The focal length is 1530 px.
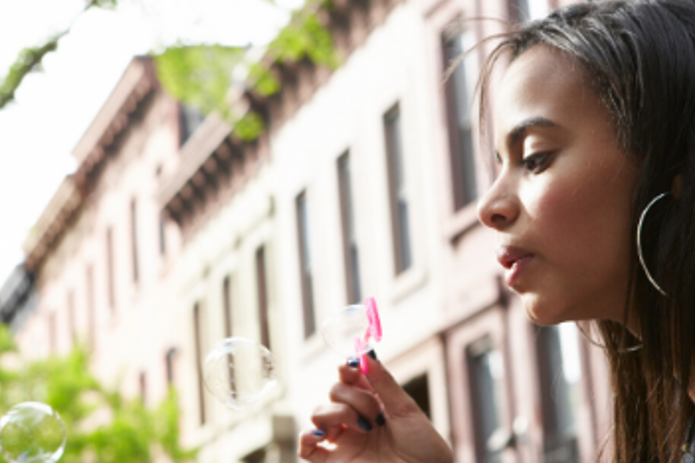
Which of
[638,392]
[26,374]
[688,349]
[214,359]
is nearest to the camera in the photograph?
[688,349]

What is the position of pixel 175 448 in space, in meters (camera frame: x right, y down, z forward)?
(-3.10, 3.91, 27.47)

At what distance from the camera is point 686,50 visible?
235cm

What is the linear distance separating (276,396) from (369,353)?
23655 mm

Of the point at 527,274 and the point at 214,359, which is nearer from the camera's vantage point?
the point at 527,274

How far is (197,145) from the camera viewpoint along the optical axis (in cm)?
3064

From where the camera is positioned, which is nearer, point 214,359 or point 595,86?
point 595,86

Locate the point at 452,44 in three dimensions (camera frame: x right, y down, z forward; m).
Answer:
(1.39, -2.47, 20.23)

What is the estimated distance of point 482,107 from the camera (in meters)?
3.11

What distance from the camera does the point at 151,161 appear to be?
118ft

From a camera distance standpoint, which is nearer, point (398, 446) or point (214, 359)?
point (398, 446)

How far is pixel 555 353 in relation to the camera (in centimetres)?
1742

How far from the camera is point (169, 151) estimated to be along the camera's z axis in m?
34.6

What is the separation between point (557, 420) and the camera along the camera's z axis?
17355 millimetres

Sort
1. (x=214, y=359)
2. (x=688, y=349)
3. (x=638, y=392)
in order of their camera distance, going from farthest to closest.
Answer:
(x=214, y=359), (x=638, y=392), (x=688, y=349)

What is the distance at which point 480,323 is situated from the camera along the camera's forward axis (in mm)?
19023

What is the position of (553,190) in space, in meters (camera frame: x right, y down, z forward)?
(0.32, -0.06, 2.37)

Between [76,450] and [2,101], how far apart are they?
462 inches

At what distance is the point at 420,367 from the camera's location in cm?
2080

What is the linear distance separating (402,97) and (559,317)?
749 inches

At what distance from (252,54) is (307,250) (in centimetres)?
372

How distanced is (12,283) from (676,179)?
47.2m

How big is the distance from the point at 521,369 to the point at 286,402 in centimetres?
881
